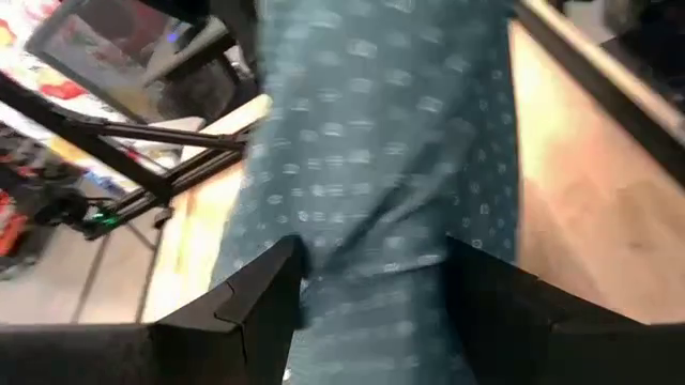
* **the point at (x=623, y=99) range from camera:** 0.359 m.
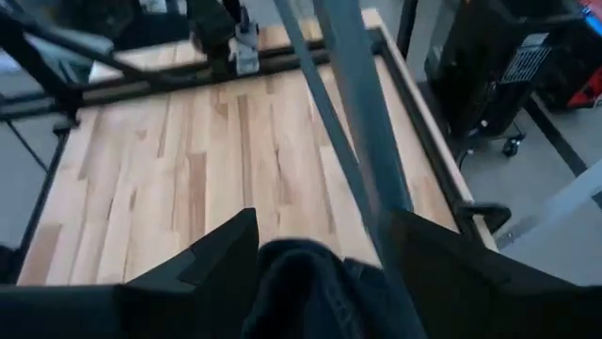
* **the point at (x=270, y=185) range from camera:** 0.551 m.
